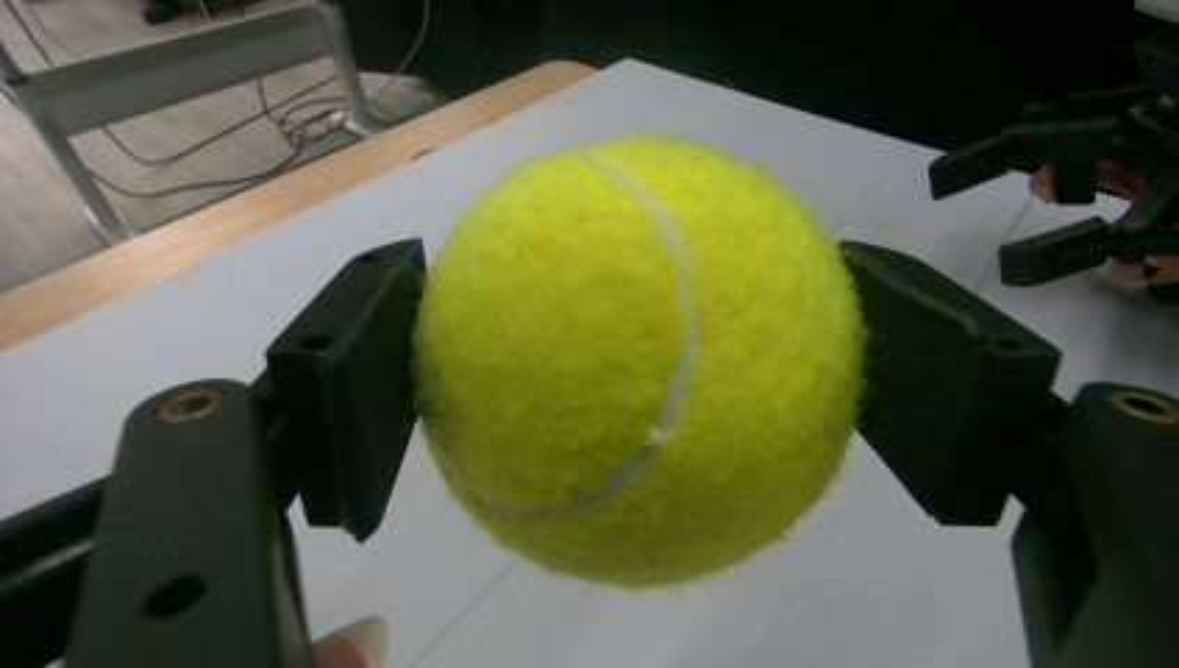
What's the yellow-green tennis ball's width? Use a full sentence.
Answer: The yellow-green tennis ball is approximately 68 mm in width.
